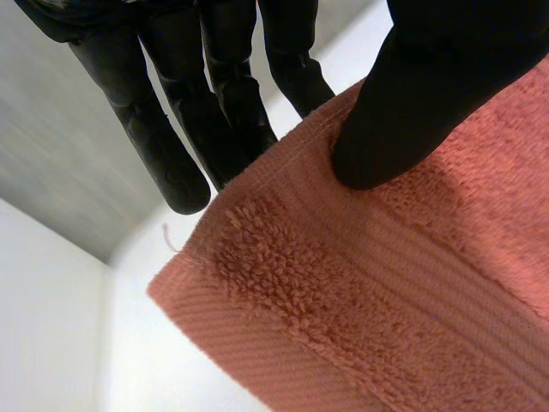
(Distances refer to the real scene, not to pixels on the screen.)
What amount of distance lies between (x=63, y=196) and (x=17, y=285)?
178mm

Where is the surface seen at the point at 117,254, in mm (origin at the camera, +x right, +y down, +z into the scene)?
(-293, 85, 625)

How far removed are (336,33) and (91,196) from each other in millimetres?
548

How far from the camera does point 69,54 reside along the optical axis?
1.652ft

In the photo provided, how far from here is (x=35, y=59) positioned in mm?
490

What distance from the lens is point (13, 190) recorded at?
1.784 feet

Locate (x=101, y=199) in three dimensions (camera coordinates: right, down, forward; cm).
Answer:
(-31.1, -1.7, 60.0)

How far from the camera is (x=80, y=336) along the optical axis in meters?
0.46

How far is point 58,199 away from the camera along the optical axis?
57.4cm

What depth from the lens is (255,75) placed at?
61.9 centimetres

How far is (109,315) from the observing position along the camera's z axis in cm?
50.2

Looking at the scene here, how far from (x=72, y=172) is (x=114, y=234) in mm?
134

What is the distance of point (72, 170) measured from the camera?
56.4cm

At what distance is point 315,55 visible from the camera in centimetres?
64.9

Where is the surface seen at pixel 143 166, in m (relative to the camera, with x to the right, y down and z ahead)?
(-0.237, -0.076, 0.606)

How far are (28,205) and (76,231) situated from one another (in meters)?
0.09

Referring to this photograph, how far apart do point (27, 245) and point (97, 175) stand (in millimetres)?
153

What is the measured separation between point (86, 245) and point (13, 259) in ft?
0.48

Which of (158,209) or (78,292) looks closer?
(78,292)
